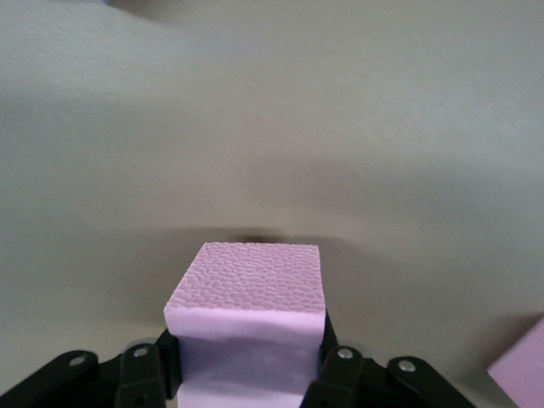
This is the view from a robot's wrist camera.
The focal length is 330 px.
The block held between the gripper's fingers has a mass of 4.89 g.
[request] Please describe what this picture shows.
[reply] A black gripper holds a pinkish-purple block with a textured top above a plain pale surface, with part of another similarly coloured block visible at the right edge.
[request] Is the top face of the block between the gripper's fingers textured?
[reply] Yes, it is.
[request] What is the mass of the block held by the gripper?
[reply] 4.89 g
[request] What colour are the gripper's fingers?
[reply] Black
[request] What's the range from the camera to the spot at <309, 326>? Measure in cm. No need to be exact.
[reply] 12 centimeters.
[request] In this picture, how far from the camera is the spot at <19, 20>? Measure in cm. No need to be exact.
[reply] 17 centimeters.
[request] Depth check: which is nearer the camera, the spot at <201, 178> or the pink foam cube at <246, 293>?
[reply] The pink foam cube at <246, 293>.
